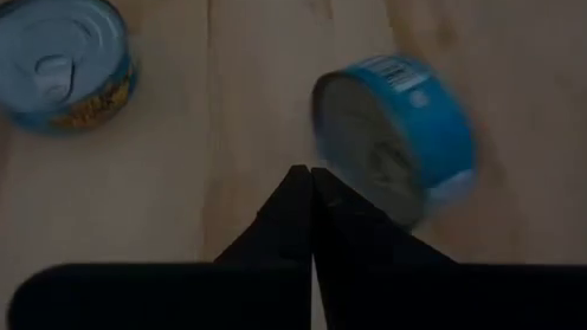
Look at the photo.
In the left-right direction, how far is the teal tin at pixel x=49, y=51 from the fingers? left: 14.0 cm
What vertical correction in the tool frame aligns the tool tip with the teal tin at pixel x=49, y=51? up: 1.9 cm
What's the forward offset of the teal tin at pixel x=49, y=51 from the fingertips along the tool axis? 11.5 cm
